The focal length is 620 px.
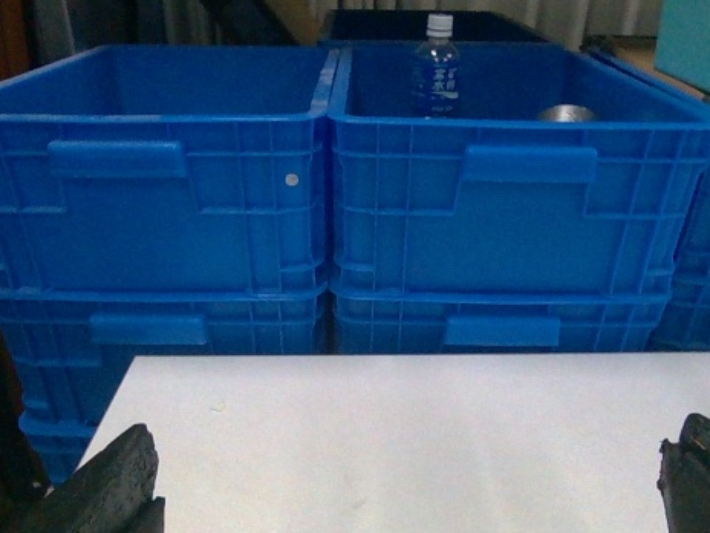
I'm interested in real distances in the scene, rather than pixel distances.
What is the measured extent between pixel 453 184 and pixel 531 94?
44.6 cm

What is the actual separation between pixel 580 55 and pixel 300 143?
500mm

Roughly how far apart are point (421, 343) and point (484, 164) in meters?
0.179

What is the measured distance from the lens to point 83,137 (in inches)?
18.69

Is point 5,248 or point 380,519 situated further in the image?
point 5,248

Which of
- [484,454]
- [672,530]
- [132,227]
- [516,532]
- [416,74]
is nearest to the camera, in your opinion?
[672,530]

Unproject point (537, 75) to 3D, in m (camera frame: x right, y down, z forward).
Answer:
(0.251, -0.261, 0.865)

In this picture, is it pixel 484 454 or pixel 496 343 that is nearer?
pixel 484 454

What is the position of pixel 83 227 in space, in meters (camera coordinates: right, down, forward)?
(-0.222, -0.031, 0.510)

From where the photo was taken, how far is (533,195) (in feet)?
1.653

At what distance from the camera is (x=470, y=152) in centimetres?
47.4

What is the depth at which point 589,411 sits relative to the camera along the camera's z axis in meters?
0.487

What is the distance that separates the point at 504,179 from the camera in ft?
1.585

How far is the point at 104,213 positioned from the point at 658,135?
0.440 meters

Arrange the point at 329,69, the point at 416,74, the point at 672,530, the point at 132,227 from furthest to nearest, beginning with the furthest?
1. the point at 416,74
2. the point at 329,69
3. the point at 132,227
4. the point at 672,530

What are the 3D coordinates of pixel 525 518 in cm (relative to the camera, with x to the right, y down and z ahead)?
(11.1, 16.5, 39.3)

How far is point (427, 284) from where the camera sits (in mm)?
545

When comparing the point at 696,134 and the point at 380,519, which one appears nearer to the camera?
the point at 380,519

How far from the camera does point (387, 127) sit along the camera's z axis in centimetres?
47.9

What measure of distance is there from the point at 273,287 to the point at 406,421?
6.44 inches

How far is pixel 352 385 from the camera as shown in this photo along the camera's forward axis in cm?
51.6

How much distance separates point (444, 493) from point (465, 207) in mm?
228

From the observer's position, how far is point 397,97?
0.858m
